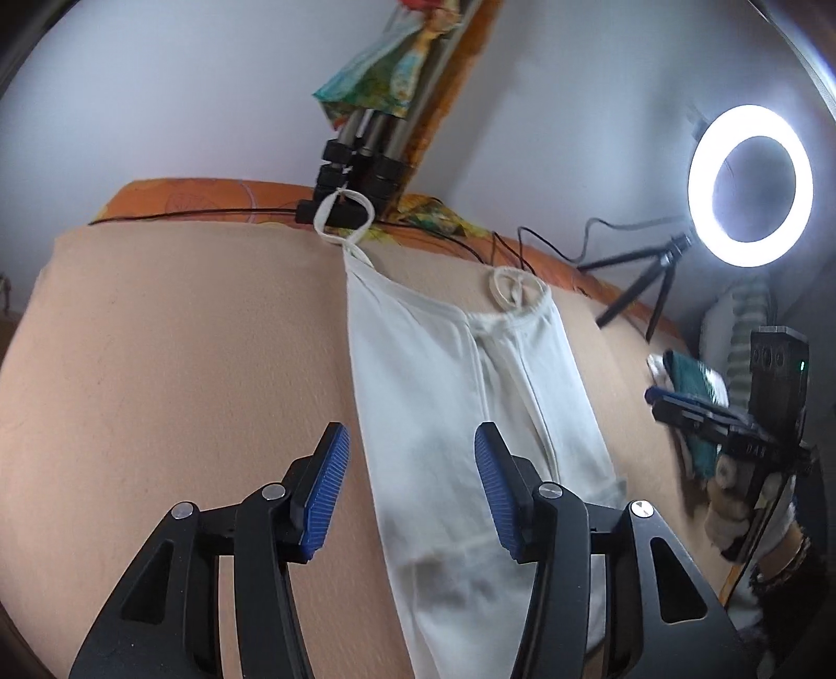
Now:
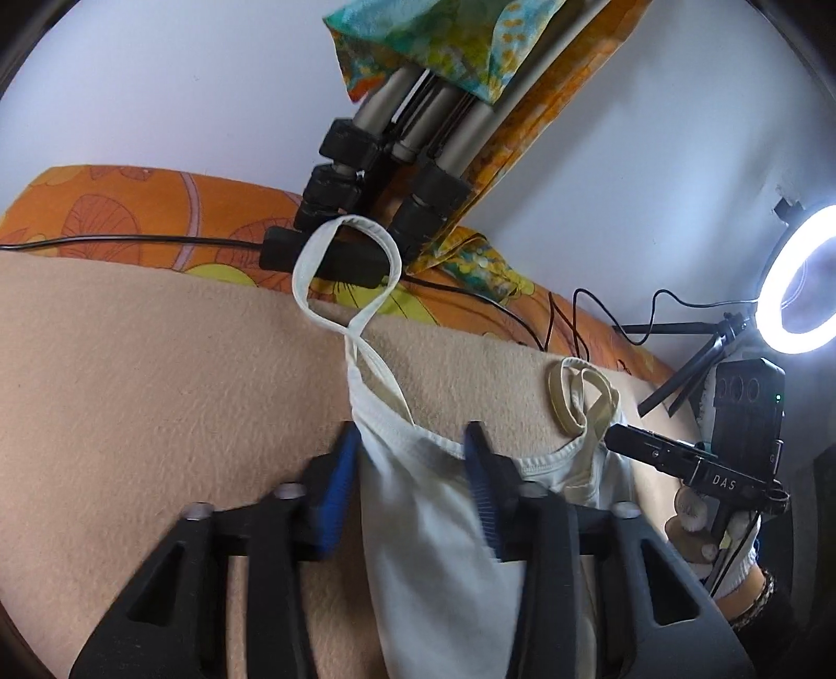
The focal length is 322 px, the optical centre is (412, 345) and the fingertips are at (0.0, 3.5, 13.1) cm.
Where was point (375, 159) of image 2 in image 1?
[352, 158]
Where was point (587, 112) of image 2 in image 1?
[486, 102]
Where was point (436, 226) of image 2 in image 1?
[392, 189]
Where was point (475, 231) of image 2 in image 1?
[430, 196]
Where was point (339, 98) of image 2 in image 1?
[327, 130]
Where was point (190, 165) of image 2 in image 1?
[243, 175]
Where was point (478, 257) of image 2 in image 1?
[436, 213]
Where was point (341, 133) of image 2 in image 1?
[331, 147]
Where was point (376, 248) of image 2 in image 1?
[359, 205]
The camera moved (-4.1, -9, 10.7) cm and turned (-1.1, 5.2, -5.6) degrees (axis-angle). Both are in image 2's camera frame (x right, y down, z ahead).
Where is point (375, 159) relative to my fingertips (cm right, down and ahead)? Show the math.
In image 1: (352, 158)
Lens distortion: too large to triangulate
Depth by eye ≈ 13.2 cm
Right of the camera ≈ -1.7 cm
Down from the camera ≈ -8.8 cm
Offset = (right, down, depth) - fingertips = (-1.7, -8.8, 13.2) - (0.0, 3.5, 13.1) = (-1.7, -12.3, 0.1) cm
Is that point where the fingertips would close? no
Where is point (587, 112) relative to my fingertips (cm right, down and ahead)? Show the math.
In image 1: (486, 102)
Lens distortion: too large to triangulate
Depth by eye ≈ 15.1 cm
Right of the camera ≈ 11.9 cm
Down from the camera ≈ -15.9 cm
Offset = (right, down, depth) - fingertips = (11.9, -15.9, 15.1) - (0.0, 3.5, 13.1) = (11.9, -19.4, 2.0) cm
Is that point where the fingertips would close? no
